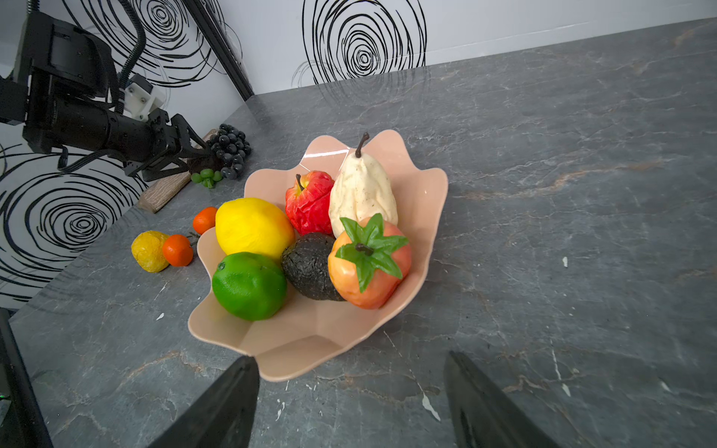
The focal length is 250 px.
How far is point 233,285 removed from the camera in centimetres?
19.4

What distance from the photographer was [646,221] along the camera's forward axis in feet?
0.65

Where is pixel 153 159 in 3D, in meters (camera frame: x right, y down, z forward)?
(-0.299, -0.090, 0.382)

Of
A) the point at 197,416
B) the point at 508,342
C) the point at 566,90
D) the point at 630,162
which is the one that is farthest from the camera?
the point at 566,90

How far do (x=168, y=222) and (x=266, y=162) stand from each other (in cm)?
20.6

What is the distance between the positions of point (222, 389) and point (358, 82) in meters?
0.60

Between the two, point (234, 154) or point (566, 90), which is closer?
point (566, 90)

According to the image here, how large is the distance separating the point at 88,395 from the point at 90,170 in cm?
49.1

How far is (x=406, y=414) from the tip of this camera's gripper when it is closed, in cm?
11.8

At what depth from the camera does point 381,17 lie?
0.53 m

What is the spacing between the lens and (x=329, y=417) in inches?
7.48

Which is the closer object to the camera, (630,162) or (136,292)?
(630,162)

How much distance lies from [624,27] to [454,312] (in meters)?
0.51

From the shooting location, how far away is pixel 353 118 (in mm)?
470

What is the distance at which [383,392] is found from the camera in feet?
0.62

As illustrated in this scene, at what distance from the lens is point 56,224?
0.52 m

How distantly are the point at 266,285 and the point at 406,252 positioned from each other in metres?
0.12

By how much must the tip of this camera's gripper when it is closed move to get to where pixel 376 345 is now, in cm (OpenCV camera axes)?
(2.3, 4.6, 11.5)

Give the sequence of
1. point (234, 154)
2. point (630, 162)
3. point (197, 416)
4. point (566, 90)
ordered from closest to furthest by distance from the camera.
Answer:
point (197, 416), point (630, 162), point (566, 90), point (234, 154)

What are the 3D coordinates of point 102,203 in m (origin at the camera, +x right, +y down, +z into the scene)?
(-0.571, -0.040, 0.580)

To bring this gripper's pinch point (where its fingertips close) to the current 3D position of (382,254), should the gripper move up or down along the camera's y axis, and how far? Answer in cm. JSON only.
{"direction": "up", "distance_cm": 3.2}

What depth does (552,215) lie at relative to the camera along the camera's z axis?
22.8 cm

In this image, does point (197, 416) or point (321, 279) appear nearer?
point (197, 416)

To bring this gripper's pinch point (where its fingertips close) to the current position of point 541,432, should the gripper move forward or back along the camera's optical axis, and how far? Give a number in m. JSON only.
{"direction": "back", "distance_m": 0.037}

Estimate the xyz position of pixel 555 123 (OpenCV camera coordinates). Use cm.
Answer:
(24.1, -10.9, 29.4)

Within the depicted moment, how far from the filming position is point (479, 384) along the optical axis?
7.4 centimetres

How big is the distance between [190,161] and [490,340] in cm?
52.8
